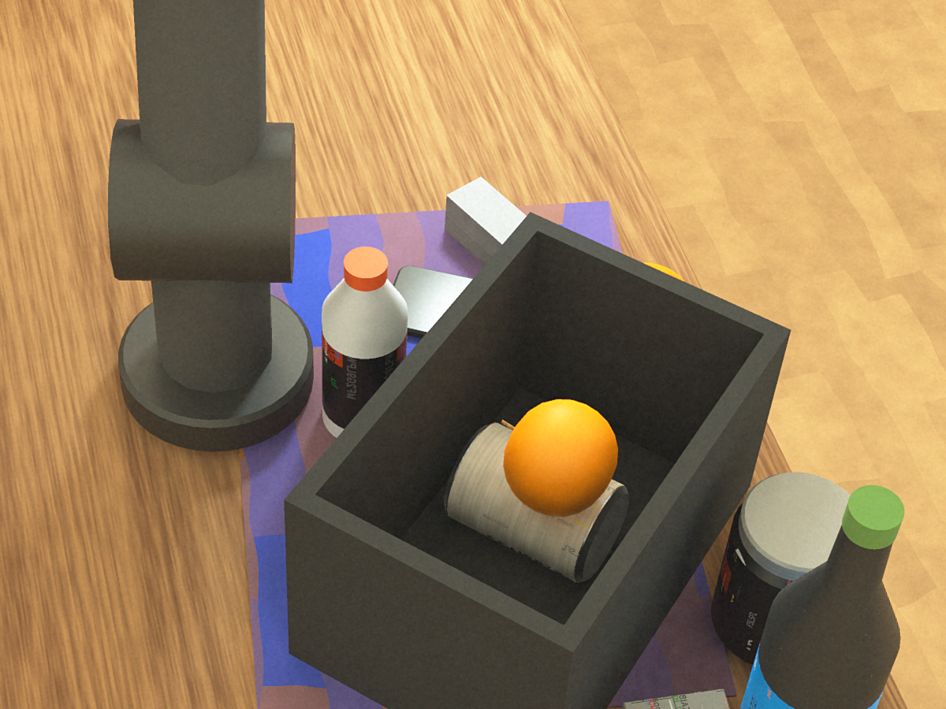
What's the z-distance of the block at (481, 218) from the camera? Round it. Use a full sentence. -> The block at (481, 218) lies at roughly 153 cm from the camera.
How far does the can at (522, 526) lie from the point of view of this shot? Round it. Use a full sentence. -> The depth of the can at (522, 526) is 131 cm.
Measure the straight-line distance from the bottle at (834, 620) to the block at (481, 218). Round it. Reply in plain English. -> Straight-line distance, the bottle at (834, 620) to the block at (481, 218): 56 cm.
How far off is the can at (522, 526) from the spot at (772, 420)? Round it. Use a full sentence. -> Going straight from the spot at (772, 420) to the can at (522, 526) covers 124 cm.
